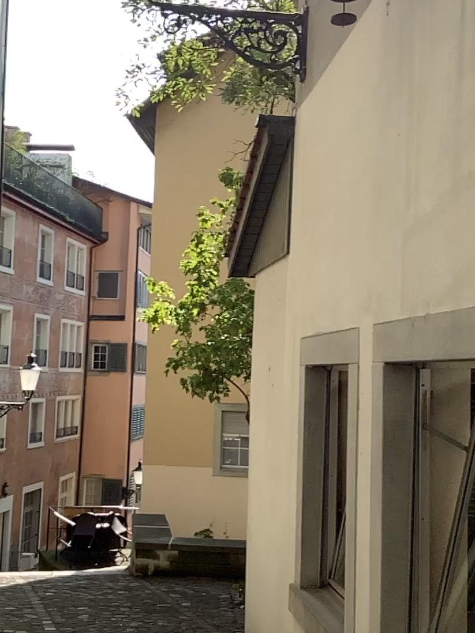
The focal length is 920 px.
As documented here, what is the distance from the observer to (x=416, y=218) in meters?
3.25

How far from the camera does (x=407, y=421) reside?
3.67 meters

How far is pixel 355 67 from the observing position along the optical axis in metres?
4.17

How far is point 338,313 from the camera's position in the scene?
166 inches

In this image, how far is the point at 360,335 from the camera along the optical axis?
3837mm

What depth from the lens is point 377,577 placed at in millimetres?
3607

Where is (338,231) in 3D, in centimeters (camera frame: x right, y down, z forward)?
(47, -40, 433)

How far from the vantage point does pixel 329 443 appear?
4.91 metres

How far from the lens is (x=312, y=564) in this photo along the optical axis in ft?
16.5

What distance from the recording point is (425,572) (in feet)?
11.8
